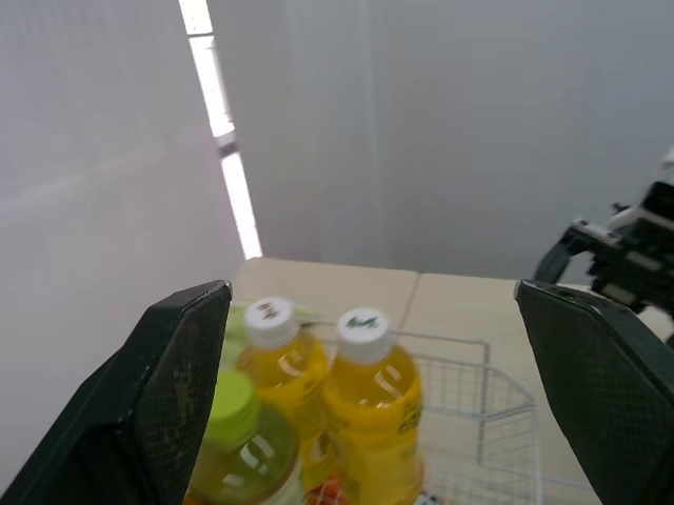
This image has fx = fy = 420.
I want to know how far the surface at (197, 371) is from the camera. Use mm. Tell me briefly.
About 77 millimeters.
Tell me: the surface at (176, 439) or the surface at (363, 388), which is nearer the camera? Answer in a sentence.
The surface at (176, 439) is the nearer one.
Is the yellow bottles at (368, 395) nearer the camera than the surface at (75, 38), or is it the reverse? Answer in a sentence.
The nearer one is the yellow bottles at (368, 395).
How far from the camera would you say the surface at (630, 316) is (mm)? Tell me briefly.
Roughly 72 millimeters from the viewpoint.
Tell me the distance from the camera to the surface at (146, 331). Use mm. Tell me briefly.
Looks like 70 millimeters.
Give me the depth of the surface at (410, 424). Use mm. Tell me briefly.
Around 239 millimeters.
